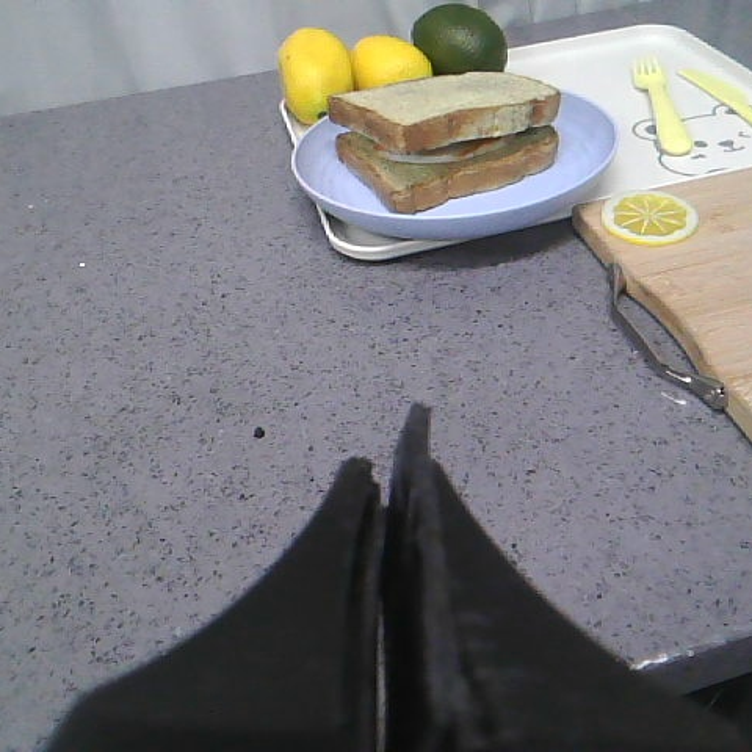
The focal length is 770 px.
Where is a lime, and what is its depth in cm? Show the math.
Position in the image: (459, 35)
Edges: (413, 42), (503, 35)
Size in the image = √((503 - 413)² + (42 - 35)²) = 90 px
True size ≈ 7.5 cm
Depth = focal length × true size / size in the image = 770 × 7.5 / 90 = 64.2 cm
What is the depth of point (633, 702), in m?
0.062
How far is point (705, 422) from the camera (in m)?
0.373
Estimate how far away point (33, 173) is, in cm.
62.4
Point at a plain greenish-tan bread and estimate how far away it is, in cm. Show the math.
Position in the image: (442, 108)
Edges: (348, 128), (560, 93)
Size in the image = √((560 - 348)² + (128 - 93)²) = 215 px
True size ≈ 14.3 cm
Depth = focal length × true size / size in the image = 770 × 14.3 / 215 = 51.2 cm
